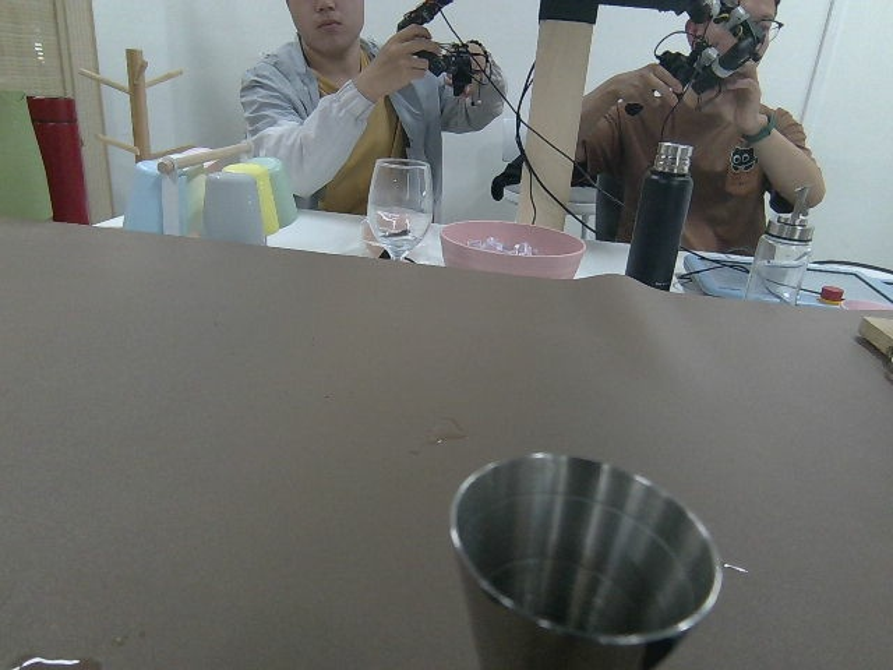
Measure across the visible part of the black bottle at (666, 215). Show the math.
Physical size ≈ 6.7 cm
Edges: (638, 210), (684, 219)
Apparent size = √((684 - 638)² + (219 - 210)²) = 47 px
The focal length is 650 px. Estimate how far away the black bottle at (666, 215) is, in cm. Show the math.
Depth = focal length · physical size / apparent size = 650 · 6.7 / 47 = 92.7 cm
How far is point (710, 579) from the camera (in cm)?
11.2
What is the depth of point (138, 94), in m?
1.022
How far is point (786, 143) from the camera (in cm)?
135.4
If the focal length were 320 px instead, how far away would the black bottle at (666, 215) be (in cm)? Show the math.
Depth = focal length · physical size / apparent size = 320 · 6.7 / 47 = 45.6 cm
